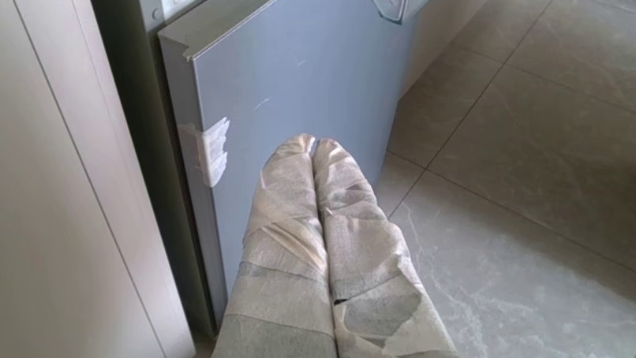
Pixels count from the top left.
What's the difference between how far the floor at <550, 169> is and how far the spot at <82, 246> is from the camera, in centimetres? Just the number.
Answer:
95.1
Kindly provide the distance between the spot at <408, 175> and the floor at <550, 169>. (in centimetres) Just the number.
Answer:
40.4
Straight-line distance, the spot at <107, 215> to the spot at <363, 15>, in centimetres? Just the number.
Answer:
45.6
